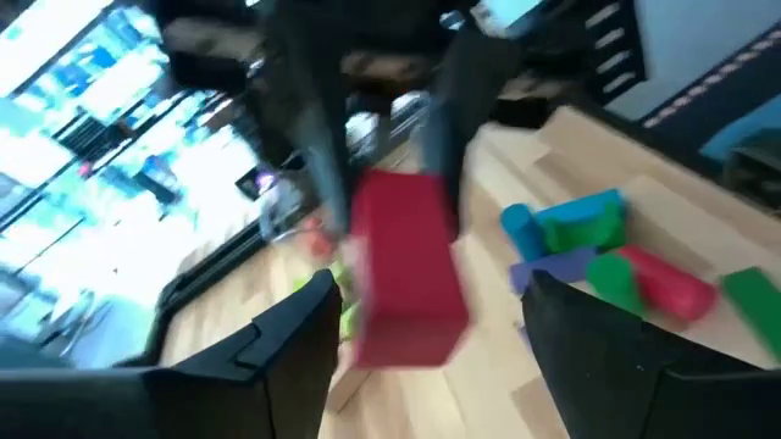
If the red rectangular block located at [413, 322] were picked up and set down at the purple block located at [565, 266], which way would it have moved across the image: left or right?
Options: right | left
right

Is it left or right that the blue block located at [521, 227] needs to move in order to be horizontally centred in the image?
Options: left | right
left

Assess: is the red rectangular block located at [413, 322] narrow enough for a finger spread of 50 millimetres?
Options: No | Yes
Yes

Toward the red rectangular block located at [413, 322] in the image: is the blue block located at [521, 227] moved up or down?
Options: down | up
down

